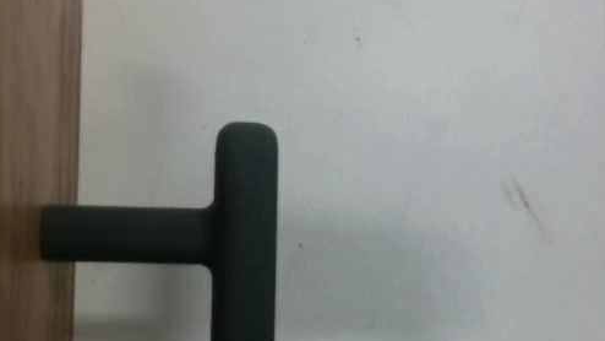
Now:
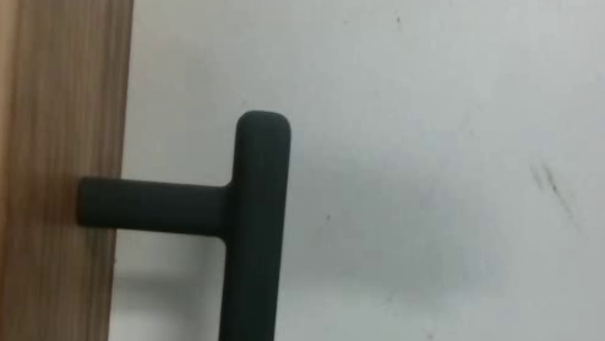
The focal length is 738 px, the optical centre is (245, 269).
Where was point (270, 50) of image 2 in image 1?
[229, 75]
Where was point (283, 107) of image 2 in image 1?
hidden
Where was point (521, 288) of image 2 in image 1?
[502, 310]
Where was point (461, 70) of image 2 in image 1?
[425, 90]
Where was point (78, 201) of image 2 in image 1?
[40, 232]
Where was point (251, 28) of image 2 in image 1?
[208, 53]
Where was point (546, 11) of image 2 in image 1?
[504, 29]
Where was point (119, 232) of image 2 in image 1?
[75, 273]
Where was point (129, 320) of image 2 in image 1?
out of view
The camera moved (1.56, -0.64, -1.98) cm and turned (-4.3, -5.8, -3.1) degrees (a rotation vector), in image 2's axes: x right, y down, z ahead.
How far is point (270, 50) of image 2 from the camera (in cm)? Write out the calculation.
Match in image 1: (229, 75)
Lens distortion: small
Corrected for the turn = (229, 75) rotated by (4.3, 5.8, 3.1) degrees = (317, 15)
Shift in x = 317 - 270 = 47 px
Pixels from centre = 317 - 245 = 72 px
Depth = (focal length * move right - pixels from centre * move ahead) / shift = (738 * 1.56 - 72 * (-1.98)) / 47 = (1151.28 - (-142.56)) / 47 = 1293.84 / 47 = 27.5 cm
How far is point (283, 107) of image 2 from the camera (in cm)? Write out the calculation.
Match in image 1: hidden, so can't triangulate
Depth ~ 27.3 cm
